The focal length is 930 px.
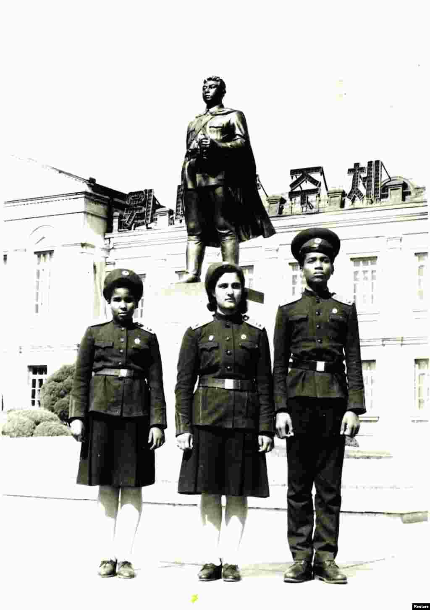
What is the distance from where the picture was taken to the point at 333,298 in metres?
5.45

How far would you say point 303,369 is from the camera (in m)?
5.28

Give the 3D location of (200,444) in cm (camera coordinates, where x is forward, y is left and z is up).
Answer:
(526, 8, -79)

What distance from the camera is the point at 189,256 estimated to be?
374 inches

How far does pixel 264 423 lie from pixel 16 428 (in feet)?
61.1

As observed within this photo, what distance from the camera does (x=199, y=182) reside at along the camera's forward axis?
30.1 feet

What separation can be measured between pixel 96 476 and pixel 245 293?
4.50 feet

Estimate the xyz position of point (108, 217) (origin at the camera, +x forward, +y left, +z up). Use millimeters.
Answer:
(34406, 3940, 3220)

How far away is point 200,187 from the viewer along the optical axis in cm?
919

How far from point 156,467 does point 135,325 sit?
4.80 metres

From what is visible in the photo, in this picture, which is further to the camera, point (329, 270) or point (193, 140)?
point (193, 140)

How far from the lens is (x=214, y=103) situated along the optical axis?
8.87 meters

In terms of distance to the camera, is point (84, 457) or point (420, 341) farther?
point (420, 341)

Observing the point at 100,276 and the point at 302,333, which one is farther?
the point at 100,276

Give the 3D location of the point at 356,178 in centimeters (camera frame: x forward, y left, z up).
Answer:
(2936, -446, 399)

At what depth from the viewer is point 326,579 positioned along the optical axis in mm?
5020

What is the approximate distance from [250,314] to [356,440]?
14809 millimetres

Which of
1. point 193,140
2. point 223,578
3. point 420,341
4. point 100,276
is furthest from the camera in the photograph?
point 100,276

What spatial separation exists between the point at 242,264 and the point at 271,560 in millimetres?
25848

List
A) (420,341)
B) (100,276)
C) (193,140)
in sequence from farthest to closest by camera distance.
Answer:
(100,276) > (420,341) > (193,140)

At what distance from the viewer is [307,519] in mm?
5176

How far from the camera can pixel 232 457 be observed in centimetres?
522

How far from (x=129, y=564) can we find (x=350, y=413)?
1.51 m
